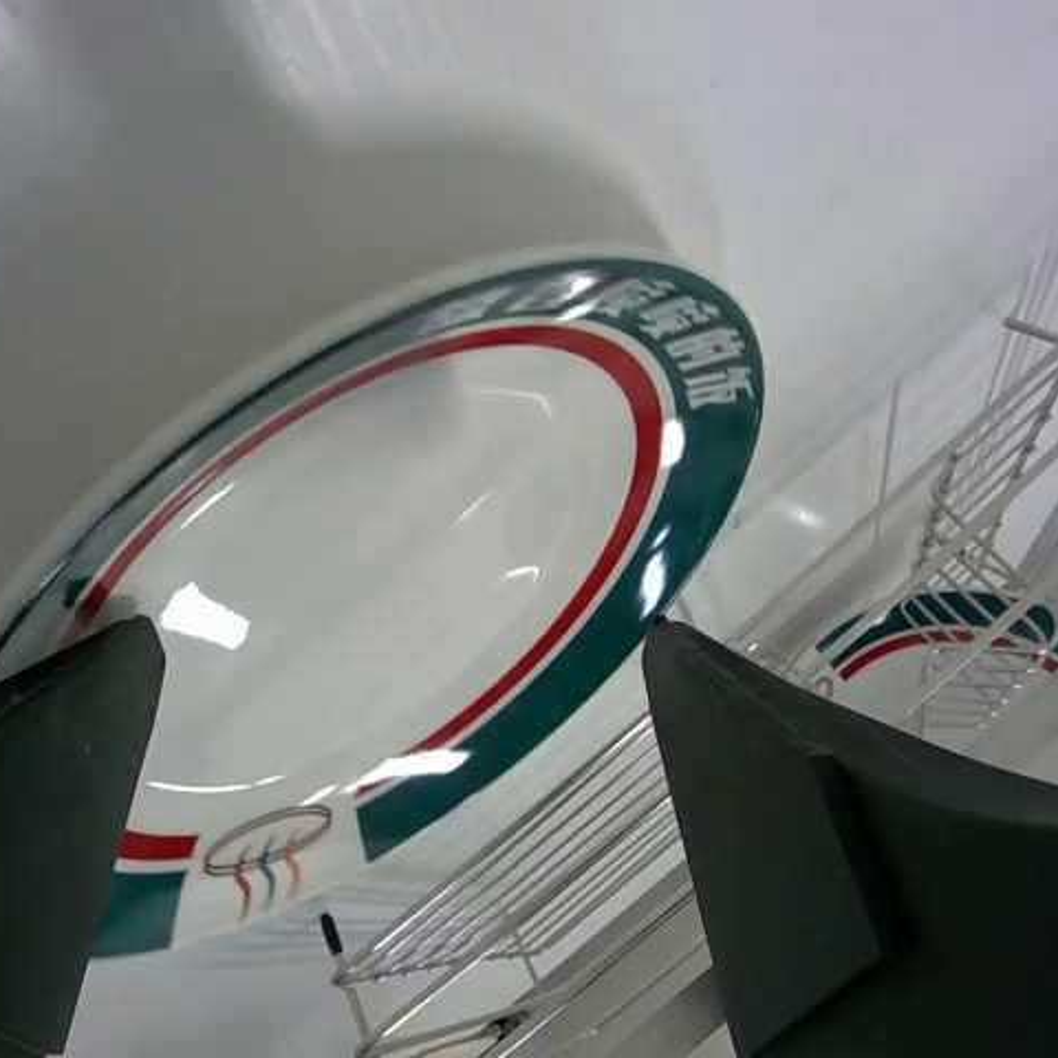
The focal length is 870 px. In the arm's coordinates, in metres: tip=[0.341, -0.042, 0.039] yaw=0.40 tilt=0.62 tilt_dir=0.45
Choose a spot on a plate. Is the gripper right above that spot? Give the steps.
Plate: at (395, 563)
Spot straight below the gripper: (310, 534)
Error right in the image ≈ 0.018 m
Error up in the image ≈ -0.021 m
Image right, in the arm's axes = (cos(yaw), sin(yaw)) = (cos(0.40), sin(0.40)) = (0.921, 0.389)
Image up, in the arm's axes = (-sin(yaw), cos(yaw)) = (-0.389, 0.921)
Move = error right × image right + error up × image up = 0.018 × (0.921, 0.389) + (-0.021) × (-0.389, 0.921) = (0.025, -0.012) m
Target = tip + move = (0.341, -0.042) + (0.025, -0.012) = (0.366, -0.054) m
Distance to move = √(0.025² + (-0.012)²) = 0.028 m
Lined up (within 0.02 m)? 0.028 ≥ 0.02, so no
